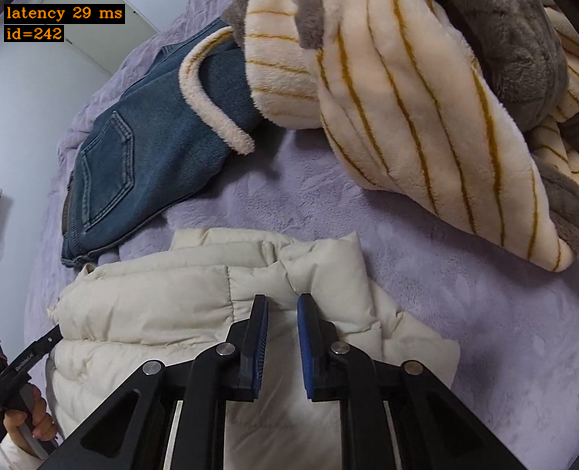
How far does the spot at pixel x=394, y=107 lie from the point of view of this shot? ~0.073 meters.
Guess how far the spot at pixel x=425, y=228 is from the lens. ~0.131 meters.
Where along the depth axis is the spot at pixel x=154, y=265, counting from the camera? ~0.156 meters.
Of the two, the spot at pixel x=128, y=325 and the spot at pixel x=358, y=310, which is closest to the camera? The spot at pixel x=358, y=310.
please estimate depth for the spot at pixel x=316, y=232 ~0.157 meters.
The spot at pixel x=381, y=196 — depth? ~0.149 meters.
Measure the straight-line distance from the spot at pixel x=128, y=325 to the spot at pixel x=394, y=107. ~0.197 meters.
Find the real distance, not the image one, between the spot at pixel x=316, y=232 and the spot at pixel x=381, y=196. ~0.049 meters.
